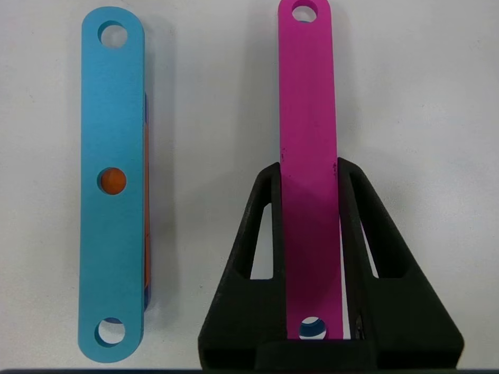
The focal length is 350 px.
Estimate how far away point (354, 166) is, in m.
0.125
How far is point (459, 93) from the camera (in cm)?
14.8
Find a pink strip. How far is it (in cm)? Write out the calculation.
Pixel: (307, 100)
Edges: (280, 168), (337, 165)
Size in the image = sqrt((337 - 280)^2 + (168 - 165)^2) = 57 px
True size: about 2.1 cm
Distance = focal length * true size / size in the image = 350 * 2.1 / 57 = 12.9 cm
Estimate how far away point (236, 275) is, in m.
0.088
